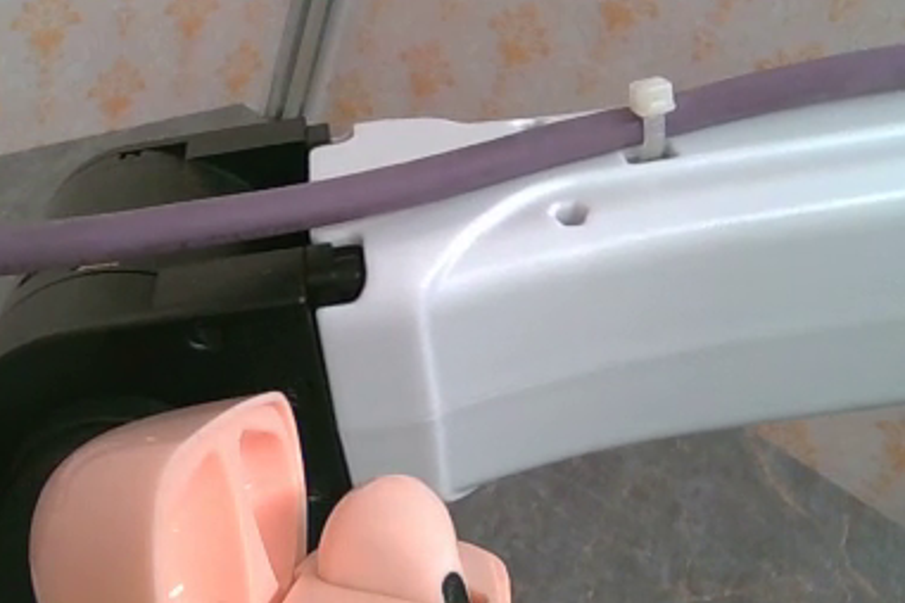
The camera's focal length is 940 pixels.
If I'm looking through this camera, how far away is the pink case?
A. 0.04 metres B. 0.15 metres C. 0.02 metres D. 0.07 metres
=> D
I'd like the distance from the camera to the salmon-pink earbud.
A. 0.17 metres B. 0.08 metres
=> B
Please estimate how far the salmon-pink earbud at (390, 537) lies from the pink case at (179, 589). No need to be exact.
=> 0.02 metres
